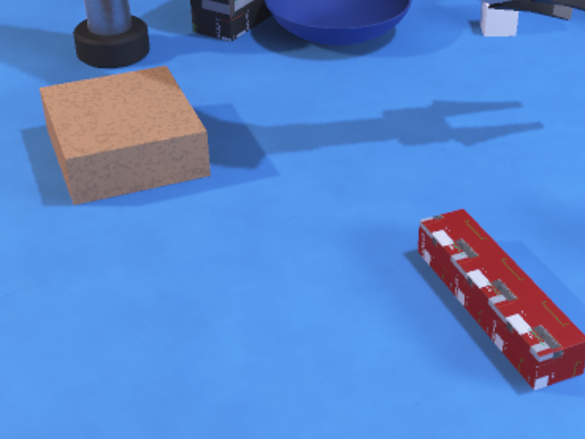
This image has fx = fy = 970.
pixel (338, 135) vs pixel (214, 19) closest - pixel (338, 135)
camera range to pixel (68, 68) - 114 cm
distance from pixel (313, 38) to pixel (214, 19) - 13 cm
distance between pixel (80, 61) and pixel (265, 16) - 24 cm
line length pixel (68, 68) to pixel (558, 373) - 69 cm
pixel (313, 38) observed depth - 115 cm
